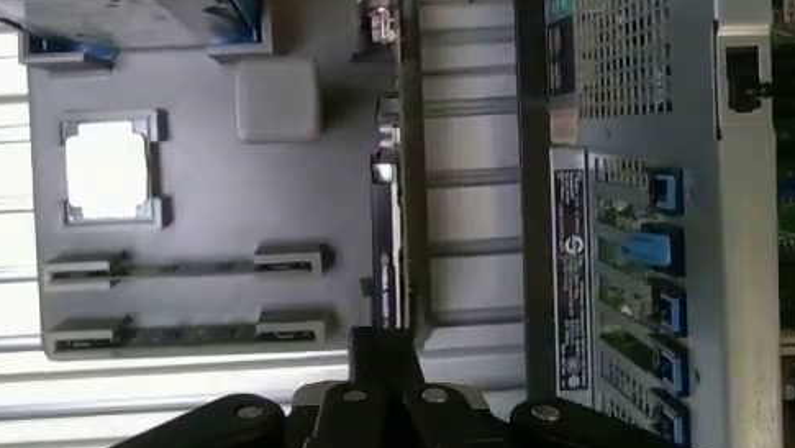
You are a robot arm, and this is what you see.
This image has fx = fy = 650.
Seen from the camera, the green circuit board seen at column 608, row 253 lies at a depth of three hundred twenty-one millimetres.
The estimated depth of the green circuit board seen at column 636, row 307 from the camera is two hundred eighty-five millimetres.
